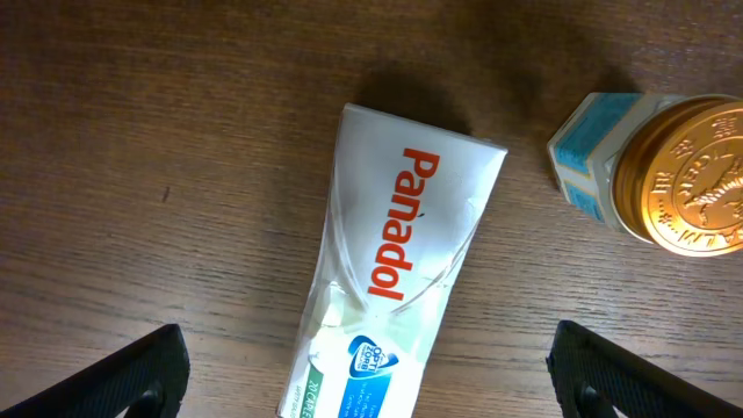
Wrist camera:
Tell me the horizontal and vertical moves to align the end effector with the gold-lidded jar @ x=677, y=179. (Unit: cm) Roughly is fine. 7 cm right, 4 cm up.
Robot, how far up or down in your own frame do you need to shift to line up with the blue label @ x=607, y=109? (Unit: cm) Roughly is fine. 5 cm up.
What's the lateral misalignment of the blue label @ x=607, y=109 relative to the jaws? (Unit: cm) Roughly is fine. 7 cm right.
How far forward along the gripper's axis does the blue label @ x=607, y=109 sit relative to the gripper's fingertips? (Unit: cm) Roughly is fine. Approx. 5 cm.
